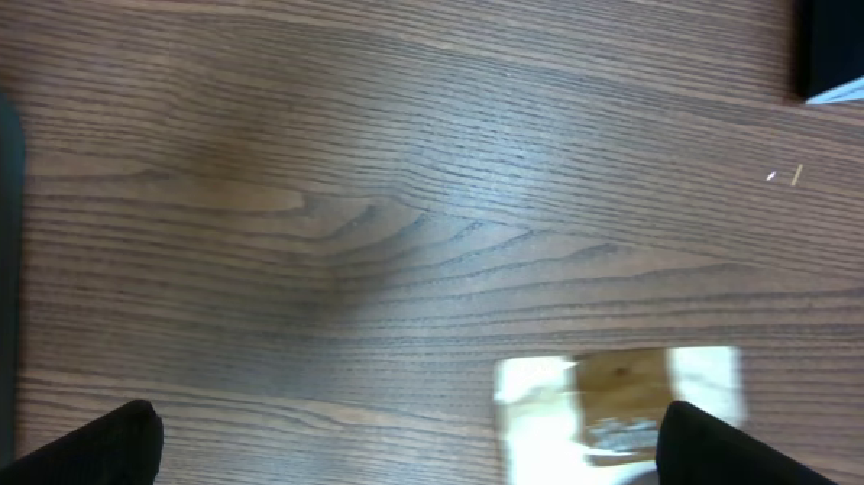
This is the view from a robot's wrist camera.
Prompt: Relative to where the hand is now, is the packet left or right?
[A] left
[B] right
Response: [B]

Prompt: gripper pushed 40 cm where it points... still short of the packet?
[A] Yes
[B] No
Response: [B]

